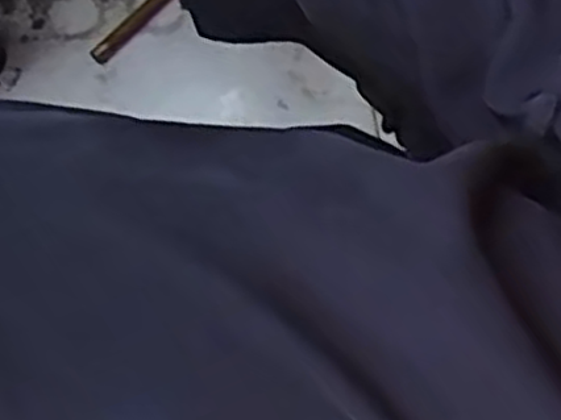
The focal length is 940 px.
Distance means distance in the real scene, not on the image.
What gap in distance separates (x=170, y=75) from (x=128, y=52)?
0.040 meters

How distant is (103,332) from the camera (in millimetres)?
305

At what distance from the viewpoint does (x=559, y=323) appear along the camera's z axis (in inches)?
12.41

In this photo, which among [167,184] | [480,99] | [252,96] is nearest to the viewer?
[167,184]

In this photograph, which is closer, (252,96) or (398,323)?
(398,323)

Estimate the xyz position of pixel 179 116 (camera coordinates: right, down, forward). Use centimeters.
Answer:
(-8.4, -7.8, 77.7)

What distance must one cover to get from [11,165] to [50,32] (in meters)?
0.483

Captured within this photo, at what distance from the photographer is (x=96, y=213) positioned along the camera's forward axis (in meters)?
0.320

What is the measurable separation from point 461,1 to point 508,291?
168 millimetres

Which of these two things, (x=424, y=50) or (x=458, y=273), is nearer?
(x=458, y=273)

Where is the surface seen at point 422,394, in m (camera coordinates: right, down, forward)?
(0.044, 0.057, 0.295)

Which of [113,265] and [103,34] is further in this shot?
[103,34]

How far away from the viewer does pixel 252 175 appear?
353 mm

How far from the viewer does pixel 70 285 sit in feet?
1.004

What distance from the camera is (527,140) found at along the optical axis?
42.0 centimetres

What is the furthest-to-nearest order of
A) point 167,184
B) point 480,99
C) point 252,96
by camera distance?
point 252,96, point 480,99, point 167,184

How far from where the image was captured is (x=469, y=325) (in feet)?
0.998

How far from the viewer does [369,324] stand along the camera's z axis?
305mm

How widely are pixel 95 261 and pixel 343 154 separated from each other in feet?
0.357

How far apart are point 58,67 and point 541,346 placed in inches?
22.00

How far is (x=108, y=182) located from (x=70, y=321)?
0.055 m

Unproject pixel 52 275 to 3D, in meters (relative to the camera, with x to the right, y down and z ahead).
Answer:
(-0.075, 0.022, 0.306)

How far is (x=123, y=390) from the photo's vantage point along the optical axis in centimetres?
30.3
